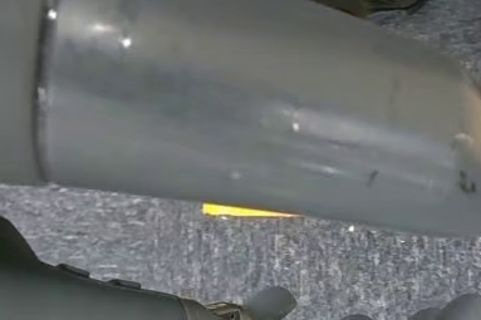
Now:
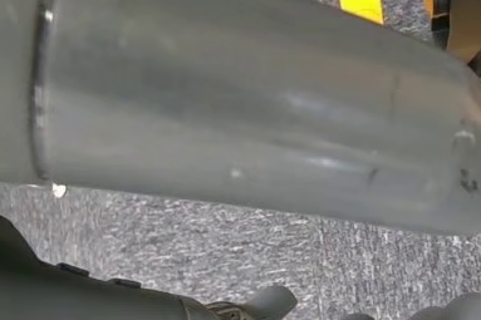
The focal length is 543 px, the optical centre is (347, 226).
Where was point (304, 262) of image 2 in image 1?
[135, 262]
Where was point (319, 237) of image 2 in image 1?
[154, 241]
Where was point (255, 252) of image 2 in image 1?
[88, 245]
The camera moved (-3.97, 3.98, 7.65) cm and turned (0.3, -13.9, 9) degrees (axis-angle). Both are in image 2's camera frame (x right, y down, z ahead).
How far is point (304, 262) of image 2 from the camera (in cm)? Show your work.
In image 1: (135, 262)
Lens distortion: small
Corrected for the turn = (135, 262) rotated by (-0.3, 13.9, -9) degrees = (283, 283)
Shift in x = 283 − 304 = -21 px
Pixels from centre = 283 − 347 = -64 px
Depth = (focal length × move right − pixels from centre × move ahead) / shift = (543 × (-3.97) − (-64) × 7.65) / (-21) = (-2155.71 − (-489.6)) / (-21) = -1666.11 / (-21) = 79.3 cm
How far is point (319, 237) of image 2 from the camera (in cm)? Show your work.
In image 1: (154, 241)
Lens distortion: small
Corrected for the turn = (154, 241) rotated by (-0.3, 13.9, -9) degrees = (297, 261)
Shift in y = 261 − 237 = 24 px
Pixels from centre = 261 − 226 = 35 px
Depth = (focal length × move down − pixels from centre × move ahead) / shift = (543 × 3.98 − 35 × 7.65) / 24 = (2161.14 − 267.75) / 24 = 1893.39 / 24 = 78.9 cm
